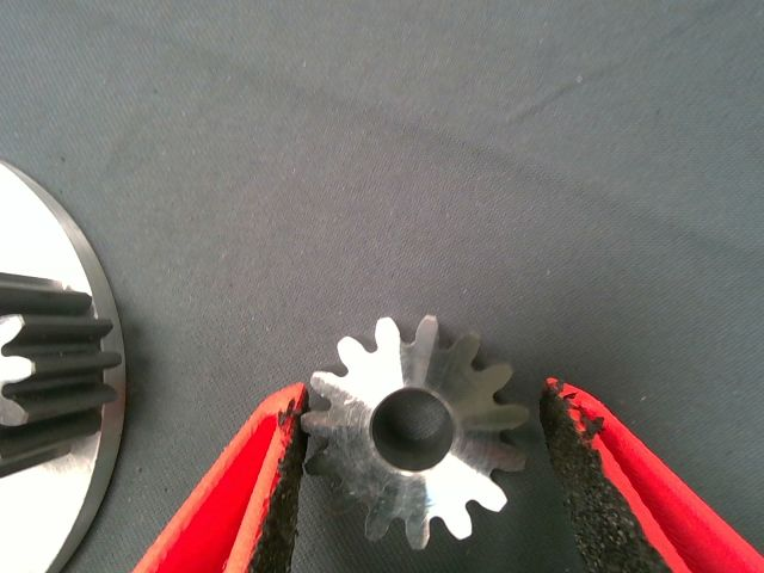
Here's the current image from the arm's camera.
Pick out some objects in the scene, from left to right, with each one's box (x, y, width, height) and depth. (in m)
- round metal gear plate: [0, 161, 125, 412], 0.105 m
- silver metal gear: [0, 161, 125, 412], 0.087 m
- silver metal gear: [302, 316, 227, 233], 0.092 m

